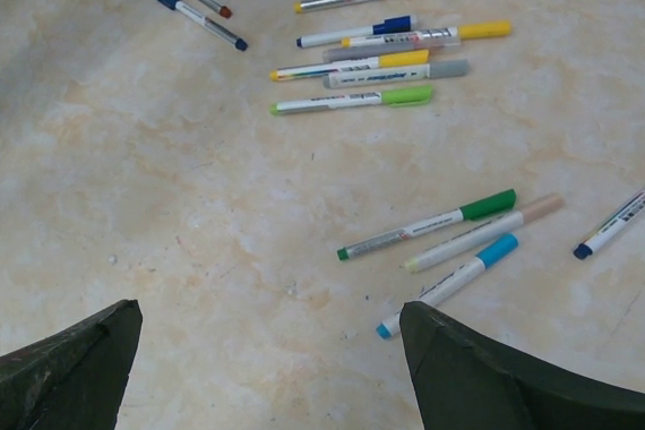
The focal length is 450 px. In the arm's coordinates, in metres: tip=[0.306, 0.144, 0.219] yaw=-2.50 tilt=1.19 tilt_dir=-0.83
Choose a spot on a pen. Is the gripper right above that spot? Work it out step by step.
Pen: at (502, 200)
Where the gripper would land: (335, 354)
Offset right in the picture ≈ 0.131 m
Offset up in the picture ≈ 0.110 m
Picture right, in the arm's axes = (cos(yaw), sin(yaw)) = (cos(-2.50), sin(-2.50)) = (-0.801, -0.598)
Picture up, in the arm's axes = (-sin(yaw), cos(yaw)) = (0.598, -0.801)
Move = offset right × picture right + offset up × picture up = 0.131 × (-0.801, -0.598) + 0.110 × (0.598, -0.801) = (-0.039, -0.166) m
Target = tip + move = (0.306, 0.144) + (-0.039, -0.166) = (0.267, -0.022) m
Length of the move = √((-0.039)² + (-0.166)²) = 0.171 m
Lined up (within 0.02 m)? 0.171 ≥ 0.02, so no
